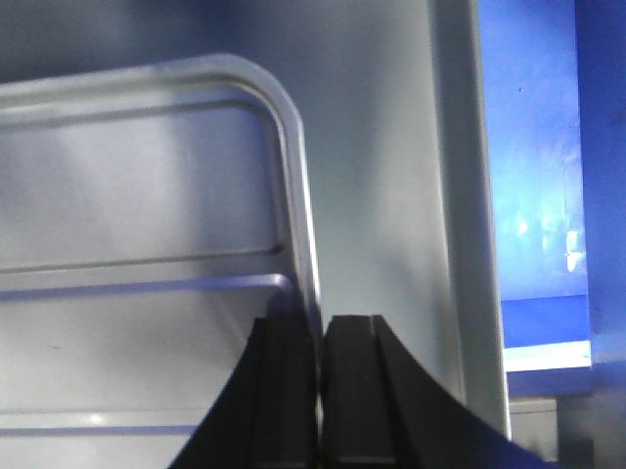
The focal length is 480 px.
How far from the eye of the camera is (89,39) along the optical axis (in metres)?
0.15

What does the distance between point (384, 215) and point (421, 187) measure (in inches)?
0.65

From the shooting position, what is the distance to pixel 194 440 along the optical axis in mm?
70

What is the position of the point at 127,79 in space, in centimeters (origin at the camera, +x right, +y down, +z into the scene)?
(-4.2, -3.1, 10.9)

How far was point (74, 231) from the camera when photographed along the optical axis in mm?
125

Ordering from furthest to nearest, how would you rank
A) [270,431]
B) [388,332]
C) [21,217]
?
[21,217] > [388,332] > [270,431]

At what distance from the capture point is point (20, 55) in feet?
0.51

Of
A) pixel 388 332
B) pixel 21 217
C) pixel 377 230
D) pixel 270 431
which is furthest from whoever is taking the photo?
pixel 377 230

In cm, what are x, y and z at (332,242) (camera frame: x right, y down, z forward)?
(0.7, 0.9, 17.3)

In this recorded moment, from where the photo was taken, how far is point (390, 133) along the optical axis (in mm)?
167

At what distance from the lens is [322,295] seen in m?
0.18

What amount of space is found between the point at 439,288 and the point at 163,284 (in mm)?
100

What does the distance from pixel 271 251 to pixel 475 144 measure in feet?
0.29

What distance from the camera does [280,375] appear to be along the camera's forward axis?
3.41 inches

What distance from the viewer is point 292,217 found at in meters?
0.12

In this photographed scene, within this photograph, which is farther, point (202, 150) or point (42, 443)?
point (42, 443)

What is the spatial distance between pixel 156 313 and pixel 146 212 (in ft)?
0.09

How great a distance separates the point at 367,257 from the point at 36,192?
105mm

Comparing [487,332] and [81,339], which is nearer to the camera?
[81,339]

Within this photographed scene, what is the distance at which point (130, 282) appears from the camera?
0.13m

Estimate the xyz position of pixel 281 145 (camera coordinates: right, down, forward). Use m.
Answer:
(-0.007, -0.017, 0.112)

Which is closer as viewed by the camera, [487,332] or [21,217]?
[21,217]

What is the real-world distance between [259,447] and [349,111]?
0.12 meters
